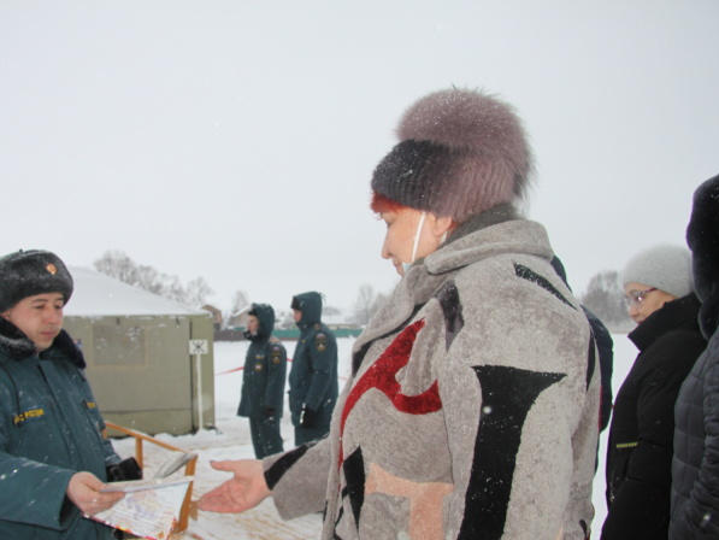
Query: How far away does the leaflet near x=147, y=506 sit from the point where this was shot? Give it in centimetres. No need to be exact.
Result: Roughly 147 cm.
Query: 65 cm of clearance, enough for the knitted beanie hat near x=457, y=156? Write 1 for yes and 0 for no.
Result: 1
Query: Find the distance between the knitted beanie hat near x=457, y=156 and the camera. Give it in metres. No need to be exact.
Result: Roughly 1.13 m.
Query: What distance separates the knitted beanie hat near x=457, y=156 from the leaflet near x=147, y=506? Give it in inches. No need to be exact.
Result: Roughly 38 in.
